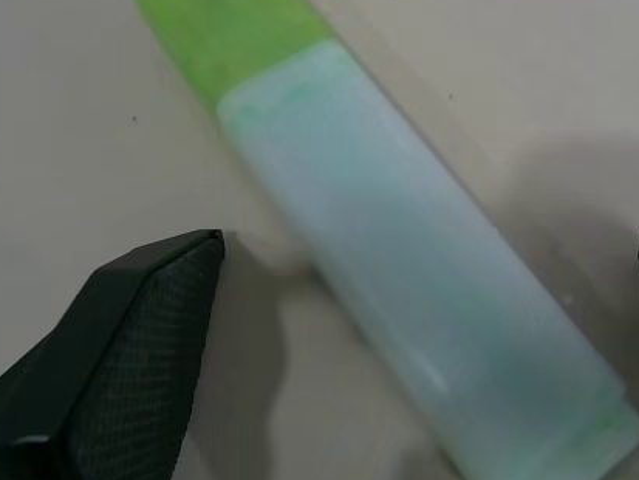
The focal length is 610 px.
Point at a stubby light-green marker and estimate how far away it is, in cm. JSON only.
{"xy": [519, 398], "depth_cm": 8.1}
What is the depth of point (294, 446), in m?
0.091
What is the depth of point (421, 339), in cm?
8.3
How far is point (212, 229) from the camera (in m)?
0.094
